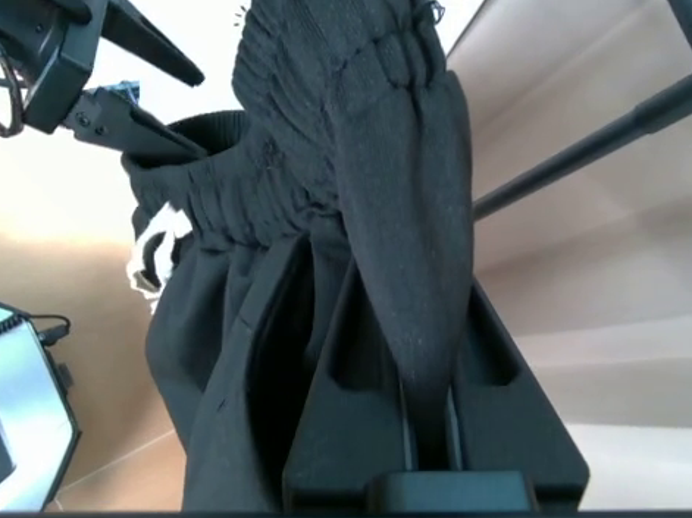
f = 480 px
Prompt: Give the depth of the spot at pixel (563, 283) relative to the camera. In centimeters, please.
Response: 70.8 cm

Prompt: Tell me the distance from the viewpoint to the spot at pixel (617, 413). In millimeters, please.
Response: 710 mm

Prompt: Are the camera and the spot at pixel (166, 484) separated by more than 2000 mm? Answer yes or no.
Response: no

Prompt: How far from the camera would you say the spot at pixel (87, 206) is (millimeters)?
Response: 1236 mm

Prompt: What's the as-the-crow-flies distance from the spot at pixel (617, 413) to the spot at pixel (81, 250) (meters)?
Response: 1.213 m

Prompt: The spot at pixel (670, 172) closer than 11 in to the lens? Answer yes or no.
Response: no

